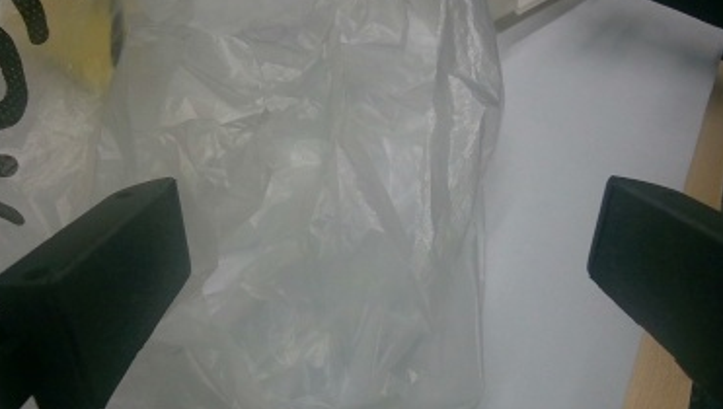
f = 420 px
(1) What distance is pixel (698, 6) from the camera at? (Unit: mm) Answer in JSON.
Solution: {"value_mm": 568}
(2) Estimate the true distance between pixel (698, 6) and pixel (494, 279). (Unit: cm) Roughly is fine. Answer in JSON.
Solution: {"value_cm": 62}
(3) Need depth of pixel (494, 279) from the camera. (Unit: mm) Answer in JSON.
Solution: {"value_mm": 188}
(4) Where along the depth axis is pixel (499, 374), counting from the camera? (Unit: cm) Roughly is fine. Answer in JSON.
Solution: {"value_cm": 16}
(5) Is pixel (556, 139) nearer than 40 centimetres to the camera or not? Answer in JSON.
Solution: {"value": true}
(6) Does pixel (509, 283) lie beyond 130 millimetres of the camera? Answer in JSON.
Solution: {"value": true}
